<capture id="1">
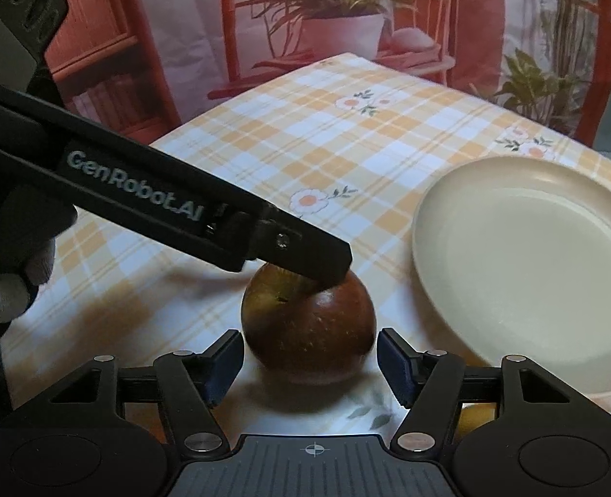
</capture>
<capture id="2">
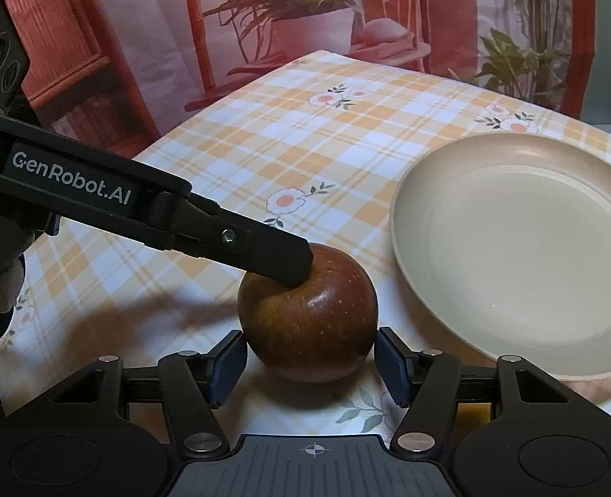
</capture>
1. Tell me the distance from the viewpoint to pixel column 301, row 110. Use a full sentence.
Pixel column 301, row 110 sits 37.8 cm from the camera.
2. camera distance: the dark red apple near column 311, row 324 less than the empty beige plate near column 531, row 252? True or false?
true
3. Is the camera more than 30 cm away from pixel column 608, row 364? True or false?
false
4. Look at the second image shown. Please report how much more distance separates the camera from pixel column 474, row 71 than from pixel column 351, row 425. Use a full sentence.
The extra depth of pixel column 474, row 71 over pixel column 351, row 425 is 47.9 cm.
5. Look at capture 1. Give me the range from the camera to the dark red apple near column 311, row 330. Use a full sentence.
Looking through the camera, the dark red apple near column 311, row 330 is about 12.3 cm away.
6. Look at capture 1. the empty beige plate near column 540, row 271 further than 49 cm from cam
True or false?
false
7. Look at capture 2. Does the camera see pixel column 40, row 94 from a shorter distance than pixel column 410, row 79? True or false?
false
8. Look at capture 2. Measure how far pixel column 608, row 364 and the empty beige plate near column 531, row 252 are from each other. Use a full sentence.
The straight-line distance between pixel column 608, row 364 and the empty beige plate near column 531, row 252 is 9.1 cm.
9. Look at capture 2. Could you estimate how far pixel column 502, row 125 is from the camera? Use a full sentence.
Pixel column 502, row 125 appears at a camera distance of 29.7 cm.
